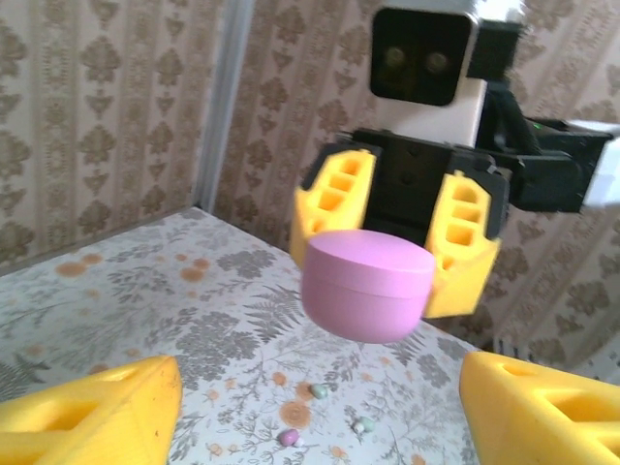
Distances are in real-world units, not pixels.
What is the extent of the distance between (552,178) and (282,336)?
0.446 m

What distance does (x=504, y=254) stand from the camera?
703 mm

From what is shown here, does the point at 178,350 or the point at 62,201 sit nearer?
the point at 178,350

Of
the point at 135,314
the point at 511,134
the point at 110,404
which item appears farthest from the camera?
the point at 135,314

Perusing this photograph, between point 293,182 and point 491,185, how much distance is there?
696 millimetres

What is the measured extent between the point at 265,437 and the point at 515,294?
53.8 cm

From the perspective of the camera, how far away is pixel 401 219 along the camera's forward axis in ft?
0.678

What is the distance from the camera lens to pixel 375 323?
103 mm

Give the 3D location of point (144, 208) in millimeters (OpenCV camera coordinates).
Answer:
(-356, -51, 794)

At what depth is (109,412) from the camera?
0.063 meters

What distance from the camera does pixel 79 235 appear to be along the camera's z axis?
0.670m

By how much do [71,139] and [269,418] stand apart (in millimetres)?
506

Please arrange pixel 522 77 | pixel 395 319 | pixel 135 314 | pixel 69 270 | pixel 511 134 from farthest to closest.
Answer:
pixel 522 77 → pixel 69 270 → pixel 135 314 → pixel 511 134 → pixel 395 319

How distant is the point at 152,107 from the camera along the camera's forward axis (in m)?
0.695

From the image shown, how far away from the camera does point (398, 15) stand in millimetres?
151

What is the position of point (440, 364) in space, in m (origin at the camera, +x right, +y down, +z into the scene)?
(0.215, 0.223, 0.637)

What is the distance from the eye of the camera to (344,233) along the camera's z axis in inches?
5.05

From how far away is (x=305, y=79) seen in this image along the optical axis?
76.1 centimetres

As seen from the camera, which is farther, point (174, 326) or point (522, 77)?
point (522, 77)

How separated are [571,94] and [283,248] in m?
0.628

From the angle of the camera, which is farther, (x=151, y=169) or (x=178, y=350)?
(x=151, y=169)

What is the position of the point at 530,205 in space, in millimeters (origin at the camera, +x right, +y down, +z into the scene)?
(152, -19, 262)

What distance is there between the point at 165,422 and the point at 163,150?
0.769 meters
